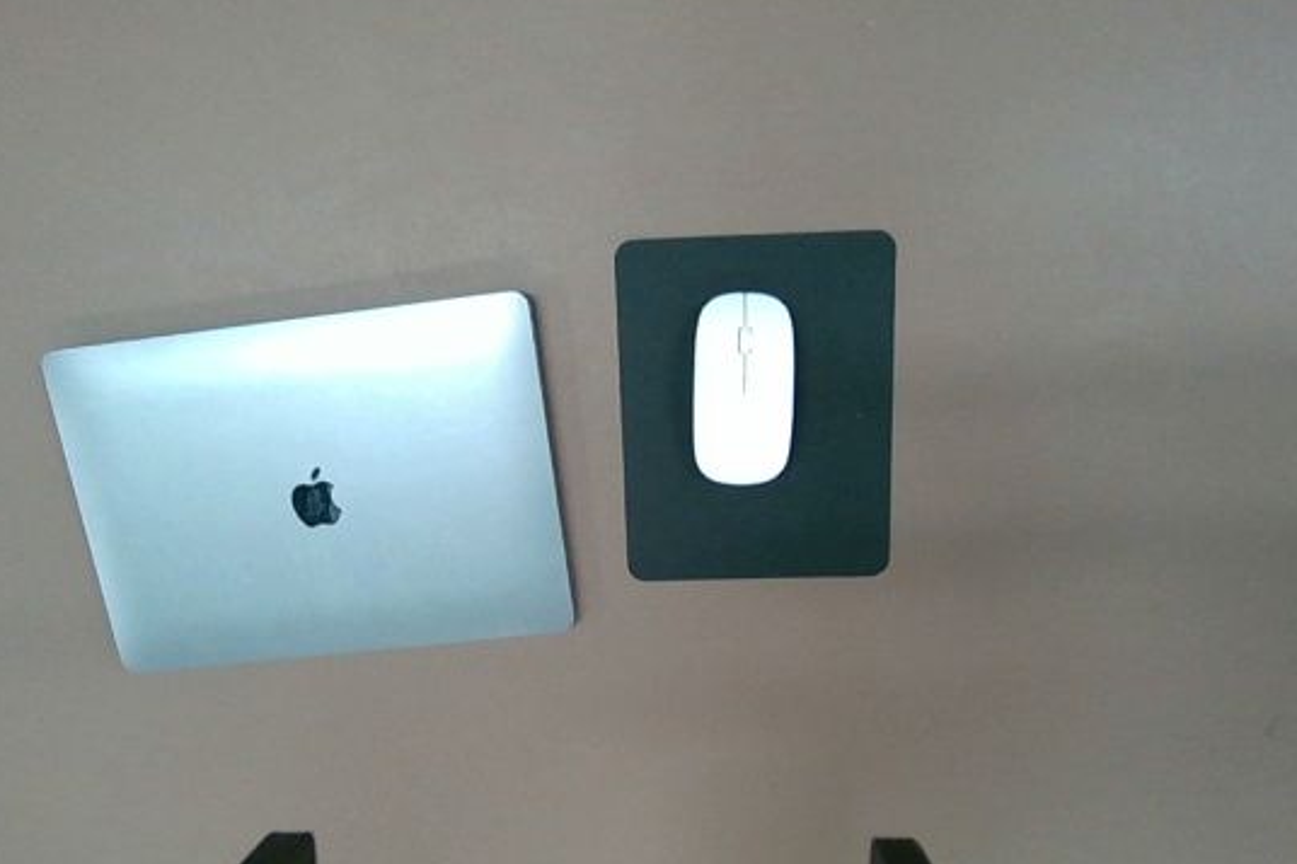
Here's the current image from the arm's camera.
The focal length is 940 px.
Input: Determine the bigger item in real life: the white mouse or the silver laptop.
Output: the silver laptop
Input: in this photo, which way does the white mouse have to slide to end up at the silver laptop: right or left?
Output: left
